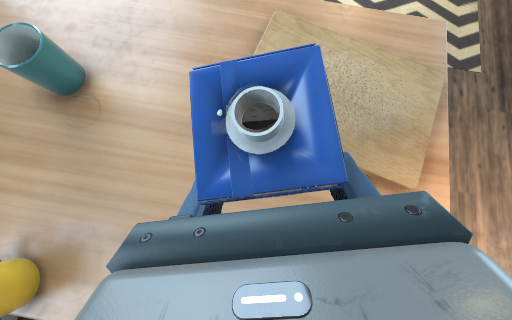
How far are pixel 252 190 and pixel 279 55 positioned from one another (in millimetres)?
66

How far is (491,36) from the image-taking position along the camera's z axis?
60.01 inches

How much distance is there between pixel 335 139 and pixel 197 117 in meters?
0.07

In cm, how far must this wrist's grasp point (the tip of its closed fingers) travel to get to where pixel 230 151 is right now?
7.4

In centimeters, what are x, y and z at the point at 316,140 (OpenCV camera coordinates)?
(2.6, -0.9, 8.9)

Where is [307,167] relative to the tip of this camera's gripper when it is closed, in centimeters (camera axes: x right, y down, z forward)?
(1.0, 0.8, -7.6)

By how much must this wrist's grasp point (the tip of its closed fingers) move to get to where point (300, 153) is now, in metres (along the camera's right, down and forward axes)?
(0.008, 0.002, -0.074)

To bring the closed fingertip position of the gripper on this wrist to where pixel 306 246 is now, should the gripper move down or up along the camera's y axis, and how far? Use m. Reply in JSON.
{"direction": "down", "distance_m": 0.030}

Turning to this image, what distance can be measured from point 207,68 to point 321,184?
7.9 cm

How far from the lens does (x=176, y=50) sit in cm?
41.9

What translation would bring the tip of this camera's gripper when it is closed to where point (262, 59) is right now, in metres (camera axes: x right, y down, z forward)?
(-0.009, -0.045, -0.064)

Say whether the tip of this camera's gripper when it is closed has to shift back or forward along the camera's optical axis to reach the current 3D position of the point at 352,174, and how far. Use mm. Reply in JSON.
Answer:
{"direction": "back", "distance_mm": 58}

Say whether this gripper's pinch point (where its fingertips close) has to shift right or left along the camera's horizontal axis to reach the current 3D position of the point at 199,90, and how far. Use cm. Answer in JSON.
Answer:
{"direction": "left", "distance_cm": 4.0}

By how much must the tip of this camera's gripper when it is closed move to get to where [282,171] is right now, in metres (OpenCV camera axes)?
(0.000, 0.009, -0.075)

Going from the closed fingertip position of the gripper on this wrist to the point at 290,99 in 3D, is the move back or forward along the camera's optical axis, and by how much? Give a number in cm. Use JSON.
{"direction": "back", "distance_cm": 6.9}

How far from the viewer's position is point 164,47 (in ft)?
1.38

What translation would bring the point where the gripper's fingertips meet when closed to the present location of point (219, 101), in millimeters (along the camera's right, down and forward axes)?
(-29, -24, -64)

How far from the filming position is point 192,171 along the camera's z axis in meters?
0.37

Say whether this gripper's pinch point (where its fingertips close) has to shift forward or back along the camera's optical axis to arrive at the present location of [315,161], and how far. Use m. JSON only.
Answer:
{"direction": "back", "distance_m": 0.076}

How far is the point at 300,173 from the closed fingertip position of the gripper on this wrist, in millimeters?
77
